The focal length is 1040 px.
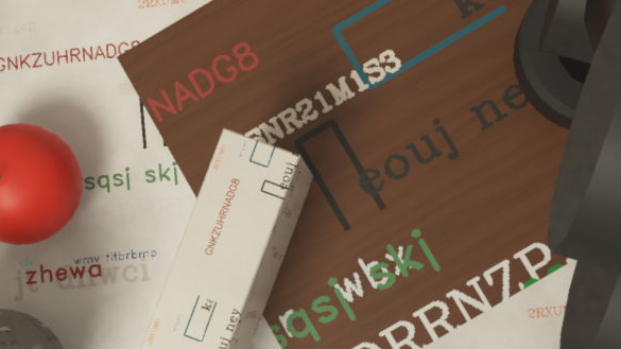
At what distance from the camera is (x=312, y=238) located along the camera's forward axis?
0.577m

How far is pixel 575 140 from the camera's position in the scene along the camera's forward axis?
0.257m

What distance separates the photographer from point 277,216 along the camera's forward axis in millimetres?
494

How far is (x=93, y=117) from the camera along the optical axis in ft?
1.960

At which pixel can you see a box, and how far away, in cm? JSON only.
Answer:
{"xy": [208, 309], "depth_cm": 49.0}

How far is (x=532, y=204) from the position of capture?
0.570 m

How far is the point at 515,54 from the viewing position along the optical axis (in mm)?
568

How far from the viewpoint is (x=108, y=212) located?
59.0 centimetres

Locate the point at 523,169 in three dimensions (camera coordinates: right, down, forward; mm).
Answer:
(117, -3, 573)

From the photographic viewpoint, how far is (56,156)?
0.547m
